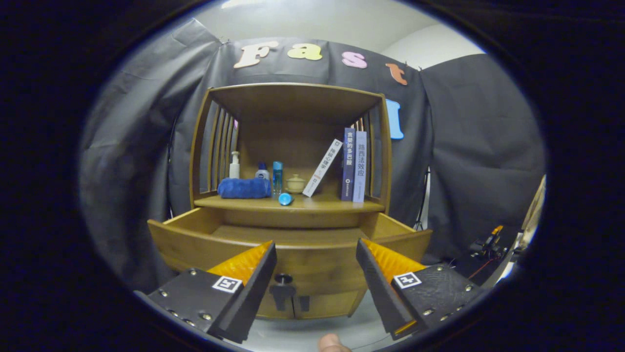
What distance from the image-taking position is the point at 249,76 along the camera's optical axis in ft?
2.276

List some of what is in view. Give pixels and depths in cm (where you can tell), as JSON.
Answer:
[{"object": "open drawer", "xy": [293, 245]}, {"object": "leaning book", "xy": [322, 167], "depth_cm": 56.8}, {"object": "pump bottle", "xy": [235, 165], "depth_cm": 60.1}, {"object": "lidded cup", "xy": [295, 184], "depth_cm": 63.0}, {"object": "small bottle", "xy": [261, 172], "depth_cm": 64.8}, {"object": "countertop", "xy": [322, 204]}]

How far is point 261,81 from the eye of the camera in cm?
71.2

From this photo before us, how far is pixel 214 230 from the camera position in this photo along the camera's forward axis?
16.17 inches

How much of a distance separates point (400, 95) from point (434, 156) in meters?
0.607

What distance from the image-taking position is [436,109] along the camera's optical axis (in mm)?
932

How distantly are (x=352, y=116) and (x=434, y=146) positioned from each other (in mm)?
875

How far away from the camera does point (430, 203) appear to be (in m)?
1.054

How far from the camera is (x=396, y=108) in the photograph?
90.3cm

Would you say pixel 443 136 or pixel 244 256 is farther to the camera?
pixel 443 136

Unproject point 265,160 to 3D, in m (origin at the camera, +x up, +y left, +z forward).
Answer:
(0.116, 0.239, 0.709)

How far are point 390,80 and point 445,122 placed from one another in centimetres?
58.4

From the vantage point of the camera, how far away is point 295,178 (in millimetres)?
657

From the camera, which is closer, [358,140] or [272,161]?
[358,140]

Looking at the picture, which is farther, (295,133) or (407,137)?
(407,137)

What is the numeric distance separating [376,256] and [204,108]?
0.573 m

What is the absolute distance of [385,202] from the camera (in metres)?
0.428

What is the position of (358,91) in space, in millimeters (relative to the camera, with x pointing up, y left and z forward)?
(334, -132, 421)
